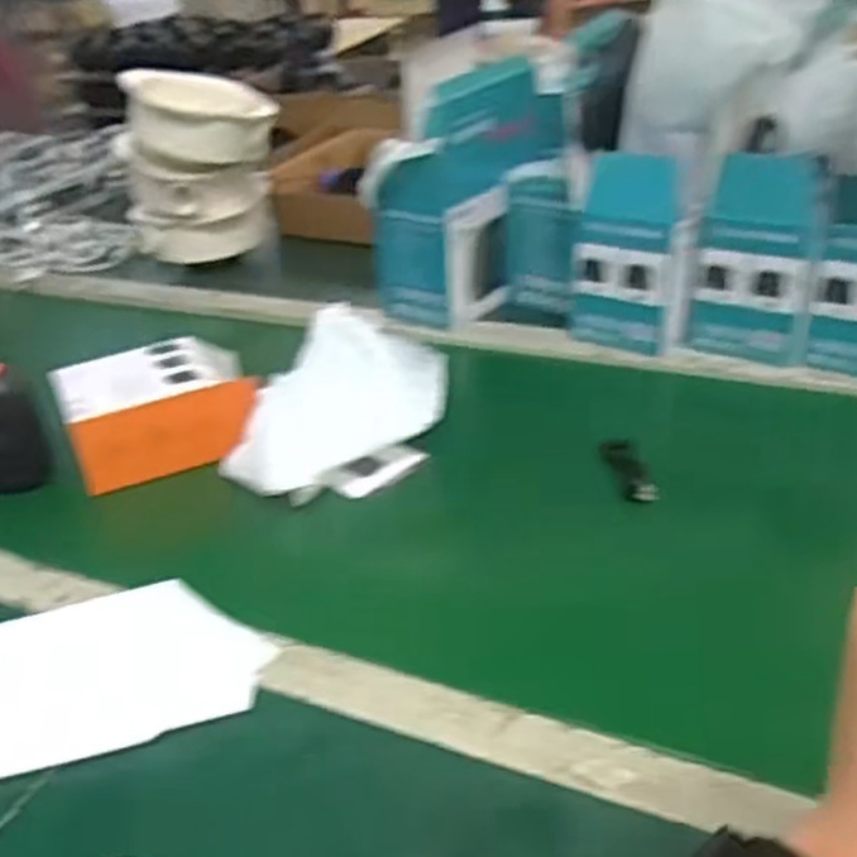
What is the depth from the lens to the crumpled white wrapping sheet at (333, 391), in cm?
65.7
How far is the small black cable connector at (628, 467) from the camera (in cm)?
63.7
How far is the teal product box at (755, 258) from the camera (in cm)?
71.4
